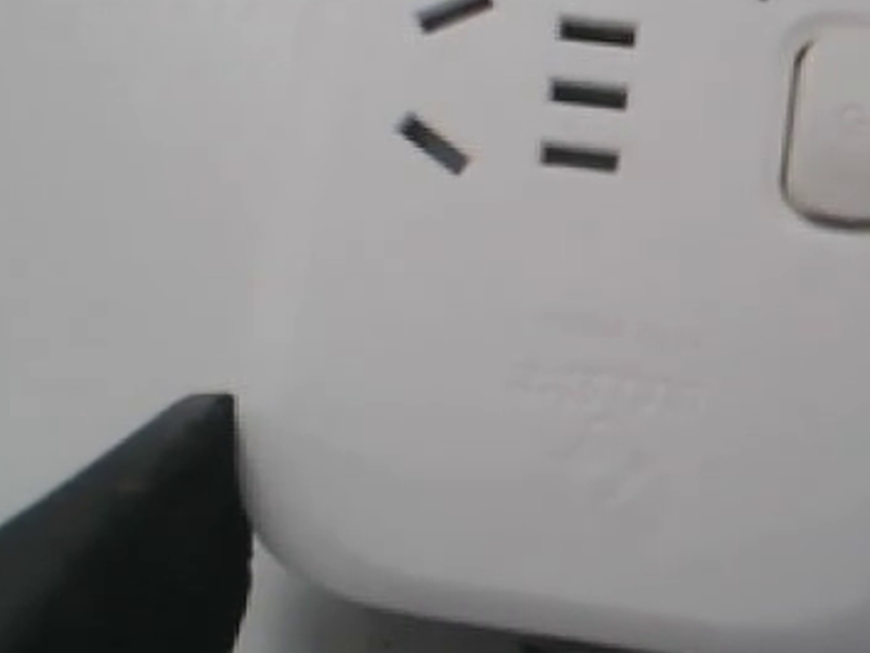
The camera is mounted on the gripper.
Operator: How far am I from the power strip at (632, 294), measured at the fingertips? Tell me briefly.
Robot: The distance from the fingertips to the power strip at (632, 294) is 0.026 meters.
